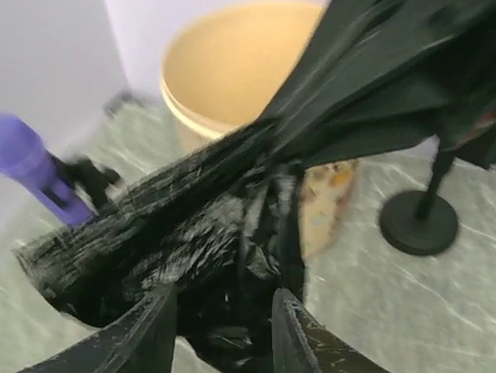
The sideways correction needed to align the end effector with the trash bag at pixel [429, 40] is two inches to the right.
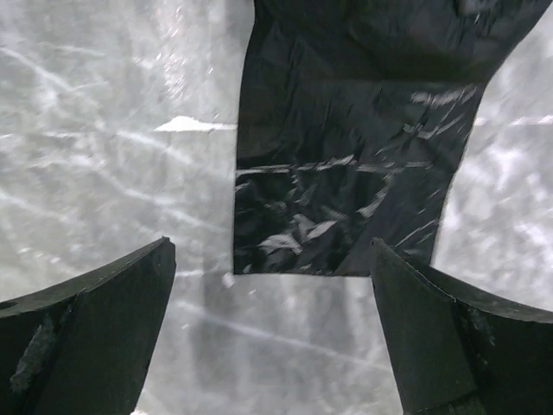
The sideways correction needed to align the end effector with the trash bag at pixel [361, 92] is two inches to the right.
